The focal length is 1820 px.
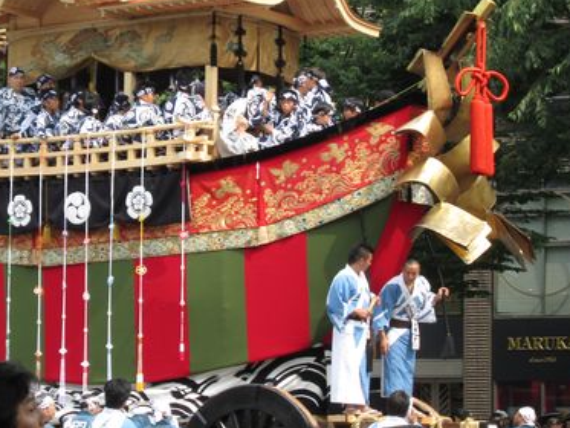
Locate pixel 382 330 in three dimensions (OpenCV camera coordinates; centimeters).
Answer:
(85, 102, 1607)

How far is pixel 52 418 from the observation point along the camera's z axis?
1657 centimetres

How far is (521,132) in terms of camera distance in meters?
22.0

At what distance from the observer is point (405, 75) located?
80.6ft

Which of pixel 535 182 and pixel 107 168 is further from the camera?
pixel 535 182

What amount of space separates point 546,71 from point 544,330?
12.2 m

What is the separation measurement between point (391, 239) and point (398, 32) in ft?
24.3

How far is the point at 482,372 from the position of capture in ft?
108

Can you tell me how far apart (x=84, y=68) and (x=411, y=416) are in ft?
17.0

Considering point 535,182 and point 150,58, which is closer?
point 150,58

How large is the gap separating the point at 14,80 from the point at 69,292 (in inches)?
89.3

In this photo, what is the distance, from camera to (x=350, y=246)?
16.4m

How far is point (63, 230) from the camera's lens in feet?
57.8

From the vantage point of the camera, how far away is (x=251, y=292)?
16570 millimetres

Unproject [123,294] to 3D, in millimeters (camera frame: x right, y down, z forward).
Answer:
(-1540, 764, 17327)

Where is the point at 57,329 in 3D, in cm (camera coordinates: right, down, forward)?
(-223, 113, 1787)

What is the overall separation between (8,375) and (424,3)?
16876 millimetres

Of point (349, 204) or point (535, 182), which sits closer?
point (349, 204)

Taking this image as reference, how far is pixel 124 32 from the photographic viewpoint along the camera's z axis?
17.8m

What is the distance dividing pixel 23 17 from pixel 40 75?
610 millimetres

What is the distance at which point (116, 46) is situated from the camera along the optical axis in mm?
17849
